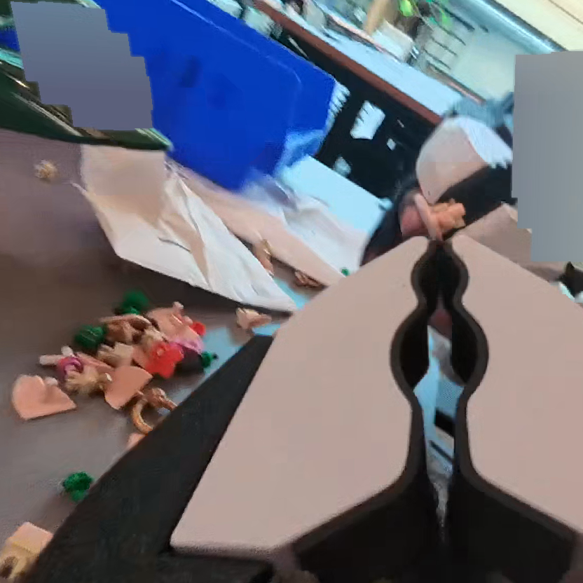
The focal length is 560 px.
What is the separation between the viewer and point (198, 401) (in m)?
0.090

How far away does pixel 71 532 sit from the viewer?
7.6 centimetres

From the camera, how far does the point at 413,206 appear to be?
0.531 ft

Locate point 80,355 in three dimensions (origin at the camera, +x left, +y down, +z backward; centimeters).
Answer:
(7.1, 2.4, -23.9)

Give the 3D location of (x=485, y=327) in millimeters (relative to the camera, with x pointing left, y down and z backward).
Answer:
(-34, 6, -91)

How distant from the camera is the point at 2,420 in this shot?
209mm

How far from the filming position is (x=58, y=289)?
0.909 feet

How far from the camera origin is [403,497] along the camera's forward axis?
0.069 meters

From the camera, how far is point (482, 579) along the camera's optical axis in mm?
203

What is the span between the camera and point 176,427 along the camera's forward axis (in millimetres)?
86

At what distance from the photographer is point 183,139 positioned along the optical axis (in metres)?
0.452
